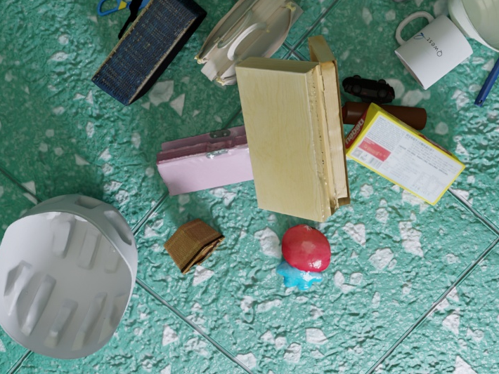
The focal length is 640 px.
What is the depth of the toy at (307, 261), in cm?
113.8
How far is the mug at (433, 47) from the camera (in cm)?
107.3
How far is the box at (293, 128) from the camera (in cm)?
99.6
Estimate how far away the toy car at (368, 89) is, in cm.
109.9
